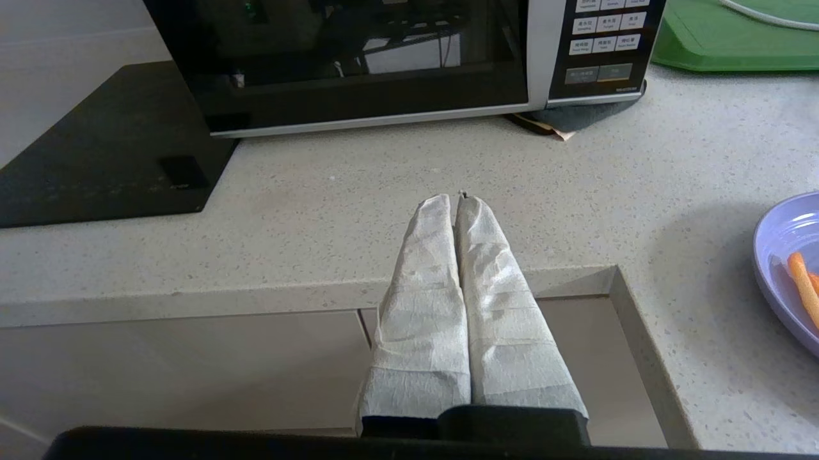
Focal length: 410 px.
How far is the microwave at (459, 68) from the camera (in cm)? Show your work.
Physical size ~ 48.5 cm
Edge pixels: (178, 68), (645, 68)
Apparent size = 645 - 178 = 467 px
Distance from the camera = focal length * physical size / apparent size = 410 * 48.5 / 467 = 42.6 cm
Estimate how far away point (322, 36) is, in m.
0.406
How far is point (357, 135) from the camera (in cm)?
47.9
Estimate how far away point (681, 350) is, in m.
0.269
